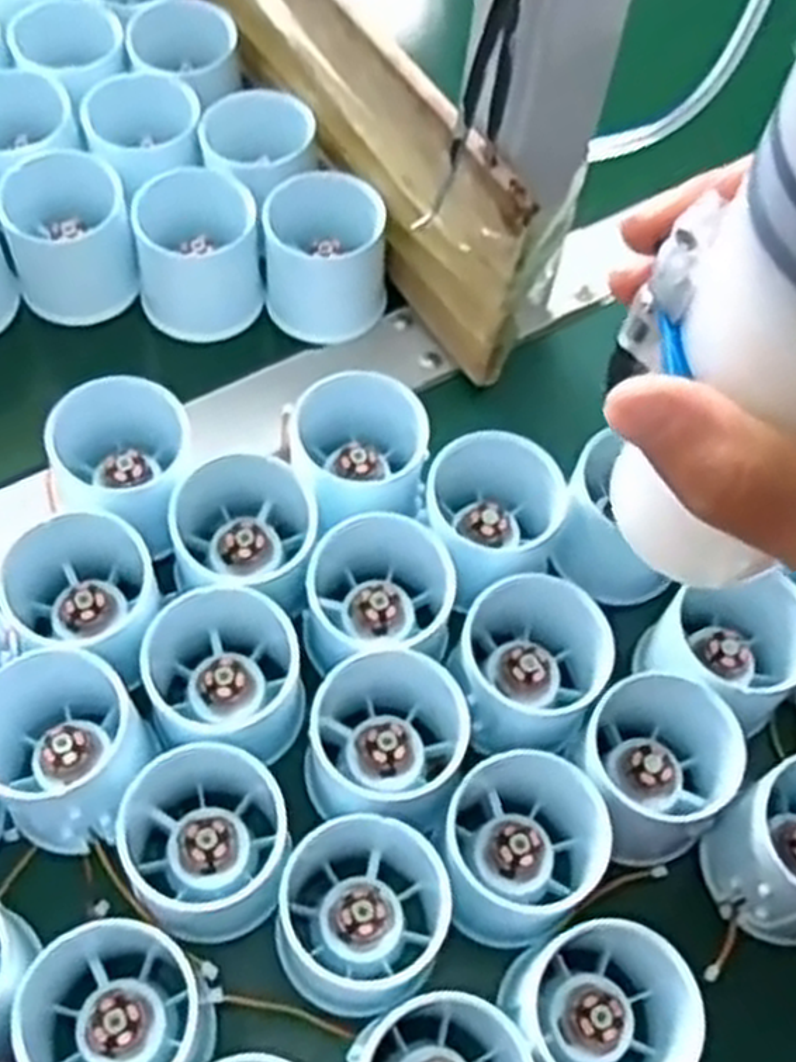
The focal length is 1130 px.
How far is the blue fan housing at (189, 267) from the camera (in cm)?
49.3
